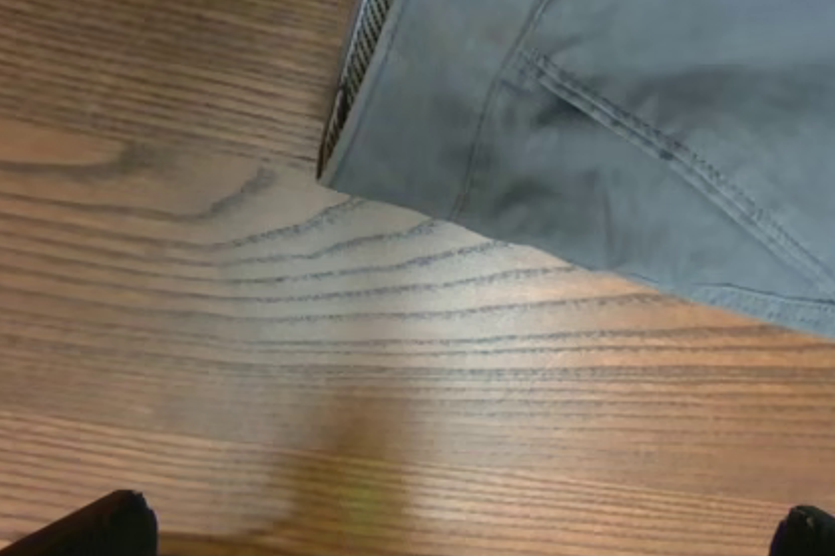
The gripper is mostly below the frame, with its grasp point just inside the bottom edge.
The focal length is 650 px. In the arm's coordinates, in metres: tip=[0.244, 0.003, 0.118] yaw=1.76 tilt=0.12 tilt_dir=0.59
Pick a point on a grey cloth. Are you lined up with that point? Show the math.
Grey cloth: pixel (779, 123)
Spot straight below the gripper: (447, 180)
Offset right in the picture: about 0.104 m
Offset up in the picture: about 0.018 m
Picture right, in the arm's axes = (cos(yaw), sin(yaw)) = (cos(1.76), sin(1.76)) = (-0.188, 0.982)
Picture up, in the arm's axes = (-sin(yaw), cos(yaw)) = (-0.982, -0.188)
Move = offset right * picture right + offset up * picture up = 0.104 * (-0.188, 0.982) + 0.018 * (-0.982, -0.188) = (-0.037, 0.099) m
Goal = tip + move = (0.244, 0.003) + (-0.037, 0.099) = (0.207, 0.102) m
Length of the move = sqrt((-0.037)^2 + 0.099^2) = 0.106 m
Lined up (within 0.02 m)? 0.106 >= 0.02, so no
